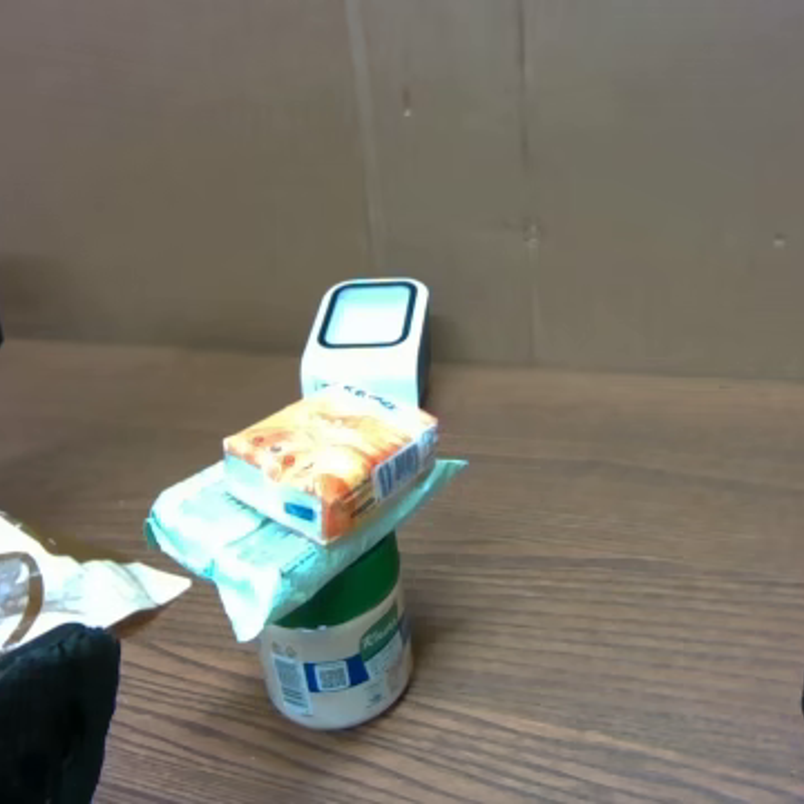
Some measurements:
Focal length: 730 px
**Question:** Does the green lid lie on the left-hand or right-hand side of the gripper?
**Answer:** left

**Question:** Is the jar at a distance of less than 500mm from the tips of the gripper fingers? Write 1 for yes and 0 for no.
**Answer:** 1

**Question:** How far forward along the gripper's pointing direction does the green lid sit relative to the gripper's fingertips?
**Answer:** 160mm

